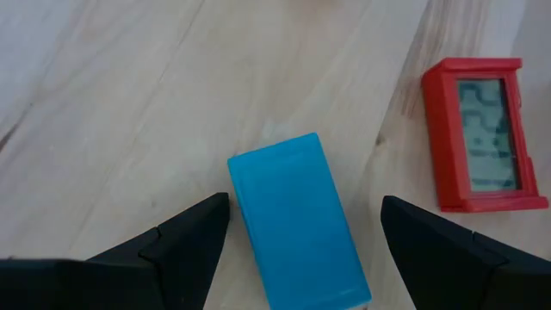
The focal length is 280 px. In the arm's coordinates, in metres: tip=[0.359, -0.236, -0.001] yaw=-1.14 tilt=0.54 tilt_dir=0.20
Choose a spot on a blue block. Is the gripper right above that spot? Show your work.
Blue block: at (300, 219)
Spot straight below the gripper: (303, 206)
Gap right in the picture: about -0.005 m
Gap up in the picture: about -0.004 m
Picture right, in the arm's axes = (cos(yaw), sin(yaw)) = (cos(-1.14), sin(-1.14)) = (0.418, -0.909)
Picture up, in the arm's axes = (-sin(yaw), cos(yaw)) = (0.909, 0.418)
Move = gap right * picture right + gap up * picture up = -0.005 * (0.418, -0.909) + (-0.004) * (0.909, 0.418) = (-0.006, 0.003) m
Goal = tip + move = (0.359, -0.236) + (-0.006, 0.003) = (0.353, -0.233) m
Distance to move = sqrt((-0.006)^2 + 0.003^2) = 0.007 m
Lined up (within 0.02 m)? 0.007 < 0.02, so yes
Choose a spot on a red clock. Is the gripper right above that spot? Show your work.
Red clock: at (480, 133)
Spot straight below the gripper: (303, 206)
Gap right in the picture: about 0.069 m
Gap up in the picture: about 0.028 m
Picture right, in the arm's axes = (cos(yaw), sin(yaw)) = (cos(-1.14), sin(-1.14)) = (0.418, -0.909)
Picture up, in the arm's axes = (-sin(yaw), cos(yaw)) = (0.909, 0.418)
Move = gap right * picture right + gap up * picture up = 0.069 * (0.418, -0.909) + 0.028 * (0.909, 0.418) = (0.054, -0.051) m
Goal = tip + move = (0.359, -0.236) + (0.054, -0.051) = (0.413, -0.287) m
Distance to move = sqrt(0.054^2 + (-0.051)^2) = 0.074 m
Lined up (within 0.02 m)? 0.074 >= 0.02, so no
